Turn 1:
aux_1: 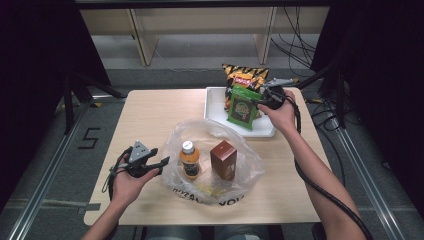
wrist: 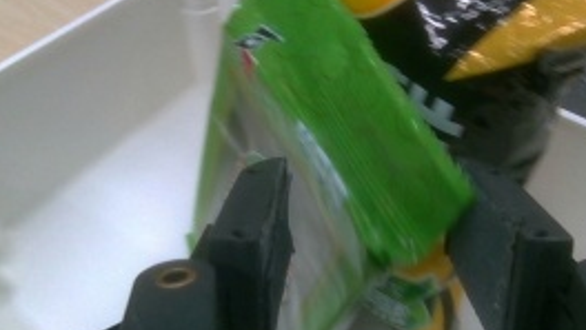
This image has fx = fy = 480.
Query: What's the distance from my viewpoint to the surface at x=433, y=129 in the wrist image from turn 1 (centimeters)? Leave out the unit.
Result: 13.3
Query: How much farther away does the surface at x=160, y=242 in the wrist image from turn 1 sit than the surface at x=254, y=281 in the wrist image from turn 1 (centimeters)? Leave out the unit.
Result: 18.2
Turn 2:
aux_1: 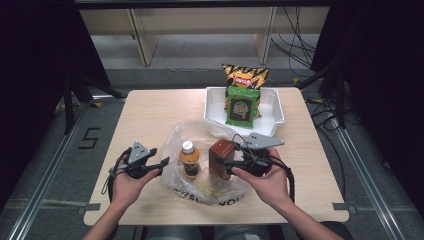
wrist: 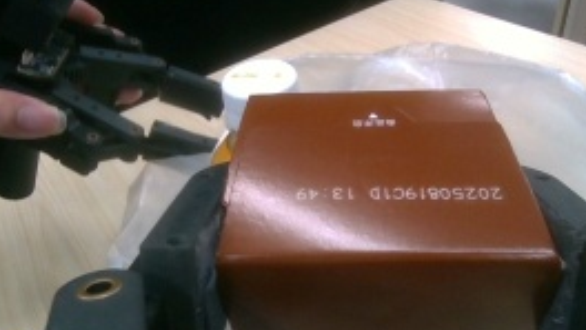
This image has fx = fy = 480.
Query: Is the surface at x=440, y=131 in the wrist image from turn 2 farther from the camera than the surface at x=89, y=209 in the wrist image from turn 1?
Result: No.
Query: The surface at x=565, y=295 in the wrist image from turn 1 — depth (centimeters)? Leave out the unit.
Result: 6.9
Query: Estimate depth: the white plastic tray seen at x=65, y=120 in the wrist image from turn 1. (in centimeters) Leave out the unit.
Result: 25.6
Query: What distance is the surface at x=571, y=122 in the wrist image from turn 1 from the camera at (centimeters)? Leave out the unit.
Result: 19.8
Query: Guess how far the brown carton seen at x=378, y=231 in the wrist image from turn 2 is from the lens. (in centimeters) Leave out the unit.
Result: 7.7
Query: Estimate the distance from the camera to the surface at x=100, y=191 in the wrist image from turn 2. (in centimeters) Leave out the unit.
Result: 41.7
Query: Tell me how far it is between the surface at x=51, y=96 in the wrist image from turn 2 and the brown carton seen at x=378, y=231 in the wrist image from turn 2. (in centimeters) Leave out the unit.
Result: 22.5
